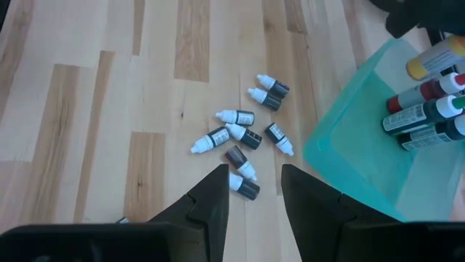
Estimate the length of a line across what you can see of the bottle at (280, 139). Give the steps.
True size ≈ 5.1 cm
Opposite edges: (268, 126), (293, 154)
Size in the image = √((293 - 268)² + (154 - 126)²) = 38 px
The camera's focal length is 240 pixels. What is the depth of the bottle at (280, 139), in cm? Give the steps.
Depth = focal length × true size / size in the image = 240 × 5.1 / 38 = 32.2 cm
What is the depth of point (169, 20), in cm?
32.5
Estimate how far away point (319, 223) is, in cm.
6.9
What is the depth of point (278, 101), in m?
0.32
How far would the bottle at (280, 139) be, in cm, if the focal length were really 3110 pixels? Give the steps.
Depth = focal length × true size / size in the image = 3110 × 5.1 / 38 = 417.4 cm
